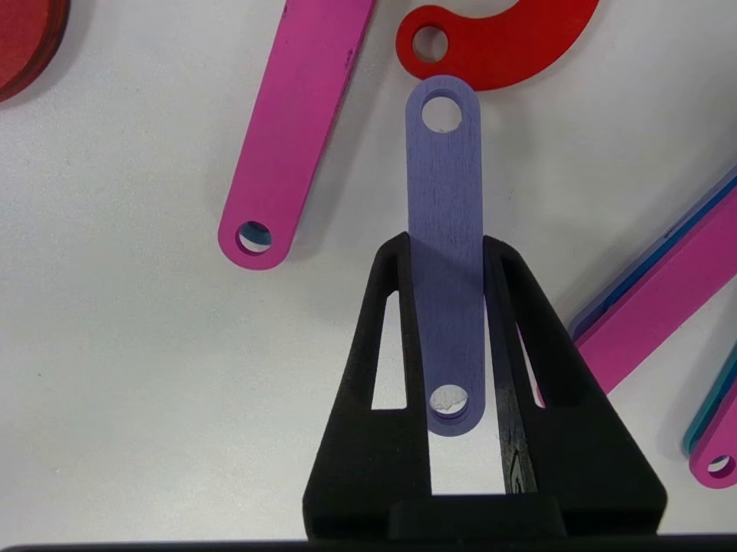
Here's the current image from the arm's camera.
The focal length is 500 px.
### I'm wondering how far the purple bar @ <444, 253> is from point <700, 316>.
A) 100 millimeters
B) 59 millimeters
C) 35 millimeters
A

### I'm wondering how far the pink bar @ <295, 131> is from the red curve @ <508, 41>.
A) 36 millimeters
B) 61 millimeters
B

### I'm wondering how far point <517, 181> is from point <269, 313>.
A) 85 millimeters
B) 137 millimeters
A

### I'm wondering how far point <34, 254> is from point <651, 369>.
A) 63 millimeters
B) 197 millimeters
C) 111 millimeters
D) 35 millimeters
B

### I'm wondering how far point <595, 218> is from point <220, 194>.
A) 417 millimeters
B) 216 millimeters
C) 112 millimeters
D) 58 millimeters
C

### Give the depth of the purple bar @ <444, 253> relative to the camera.
A) 257 millimeters
B) 120 millimeters
B

### What's the range from the camera to the red curve @ <508, 41>?
A) 61 millimeters
B) 43 millimeters
C) 88 millimeters
D) 127 millimeters
D

### Which object lies further away from the lens, the pink bar @ <295, 131> or point <269, 313>?
A) the pink bar @ <295, 131>
B) point <269, 313>
B

